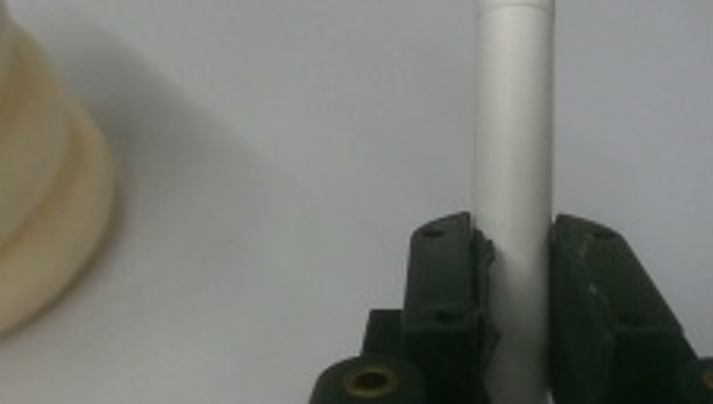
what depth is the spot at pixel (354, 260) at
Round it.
~23cm
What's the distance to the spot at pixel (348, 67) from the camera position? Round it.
~28cm
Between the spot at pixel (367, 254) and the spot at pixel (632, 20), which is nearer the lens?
the spot at pixel (367, 254)
